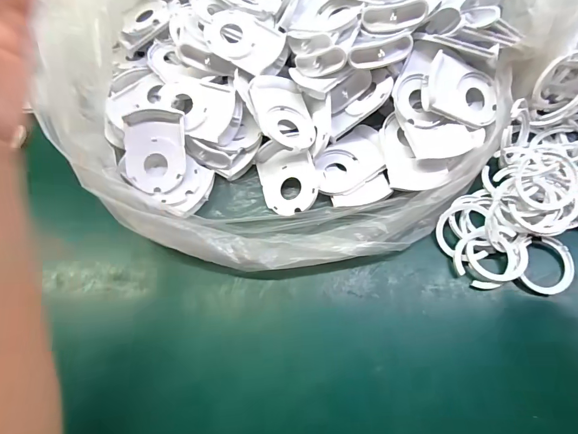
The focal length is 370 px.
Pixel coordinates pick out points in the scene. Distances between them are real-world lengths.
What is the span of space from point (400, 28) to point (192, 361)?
1.157ft

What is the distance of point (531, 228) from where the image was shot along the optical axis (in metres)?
0.32

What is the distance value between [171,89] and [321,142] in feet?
0.54

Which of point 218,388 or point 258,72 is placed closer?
point 218,388

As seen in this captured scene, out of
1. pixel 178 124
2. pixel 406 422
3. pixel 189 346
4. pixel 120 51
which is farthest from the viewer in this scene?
pixel 120 51

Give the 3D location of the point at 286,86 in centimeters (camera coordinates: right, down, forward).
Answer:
(-0.3, -13.4, 37.7)

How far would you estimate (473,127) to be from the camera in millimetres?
349

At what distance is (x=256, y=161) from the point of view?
1.261 ft

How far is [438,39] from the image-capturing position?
337mm

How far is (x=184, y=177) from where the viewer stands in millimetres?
368

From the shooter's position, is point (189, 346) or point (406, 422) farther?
point (189, 346)

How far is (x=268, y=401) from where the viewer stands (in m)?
0.30

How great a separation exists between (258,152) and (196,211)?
0.284ft

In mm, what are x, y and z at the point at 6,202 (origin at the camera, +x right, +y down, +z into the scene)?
(-173, -9, 231)

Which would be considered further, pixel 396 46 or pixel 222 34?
pixel 222 34

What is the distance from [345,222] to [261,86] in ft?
0.52

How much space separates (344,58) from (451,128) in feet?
0.40

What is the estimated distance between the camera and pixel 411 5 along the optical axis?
12.76 inches

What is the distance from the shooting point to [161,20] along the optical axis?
42.6 centimetres

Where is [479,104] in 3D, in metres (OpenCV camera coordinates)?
(0.191, -0.113, 0.362)

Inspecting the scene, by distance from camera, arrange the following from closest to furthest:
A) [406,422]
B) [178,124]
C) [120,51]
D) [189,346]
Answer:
1. [406,422]
2. [189,346]
3. [178,124]
4. [120,51]

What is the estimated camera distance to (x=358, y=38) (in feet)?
1.16

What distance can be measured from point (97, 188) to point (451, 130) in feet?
1.08
